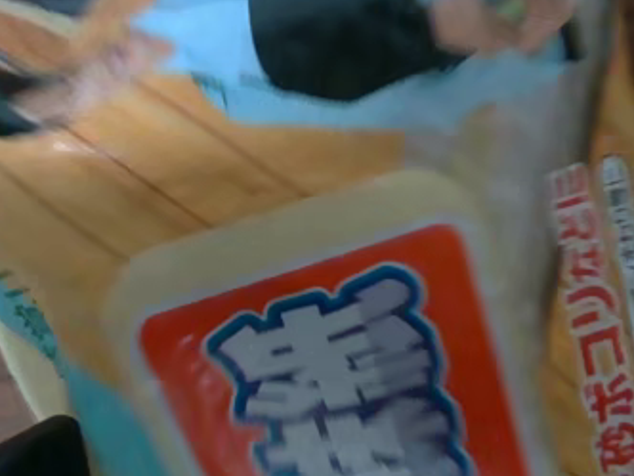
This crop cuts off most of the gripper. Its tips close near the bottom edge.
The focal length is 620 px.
[request] What would it take, sideways and vertically, for the arm to point at the packet?
[a] 0 inches to the left, then 2 inches down
[b] 0 inches to the left, then 2 inches up
[reply] b
